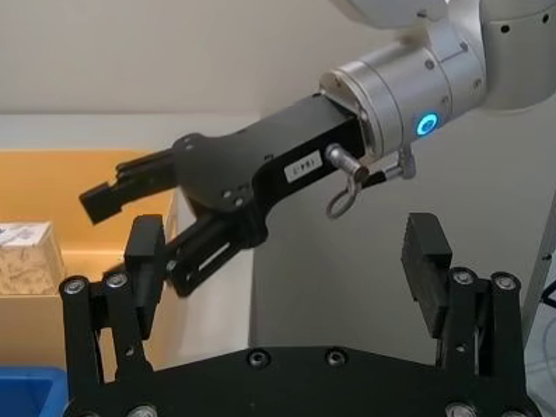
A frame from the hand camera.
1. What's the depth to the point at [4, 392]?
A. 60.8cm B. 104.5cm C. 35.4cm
C
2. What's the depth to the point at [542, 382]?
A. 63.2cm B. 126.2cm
B
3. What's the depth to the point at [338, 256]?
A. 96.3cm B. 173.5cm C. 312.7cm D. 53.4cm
A
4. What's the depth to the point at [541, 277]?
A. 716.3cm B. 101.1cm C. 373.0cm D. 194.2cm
B
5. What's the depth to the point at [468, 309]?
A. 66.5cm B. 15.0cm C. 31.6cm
B
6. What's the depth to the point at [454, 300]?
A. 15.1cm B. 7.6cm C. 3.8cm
A
